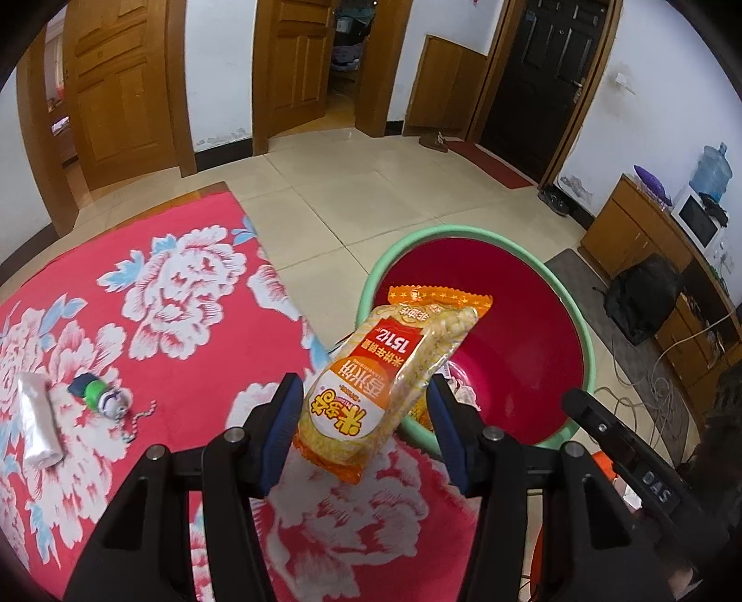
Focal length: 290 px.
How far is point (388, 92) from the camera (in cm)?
158.2
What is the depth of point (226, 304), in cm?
18.7
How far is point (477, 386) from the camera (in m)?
0.42
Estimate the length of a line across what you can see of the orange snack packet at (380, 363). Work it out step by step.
Physical size ~ 3.9 cm
Opposite edges: (348, 339), (422, 395)
Size in the image = sqrt((422 - 348)**2 + (395 - 339)**2) = 93 px
